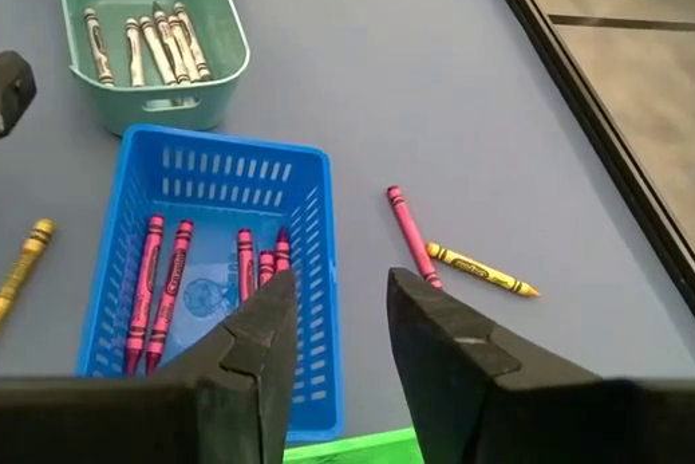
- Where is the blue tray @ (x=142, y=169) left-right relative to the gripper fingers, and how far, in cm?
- left 9.9 cm
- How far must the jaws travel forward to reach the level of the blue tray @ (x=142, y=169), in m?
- 0.142 m
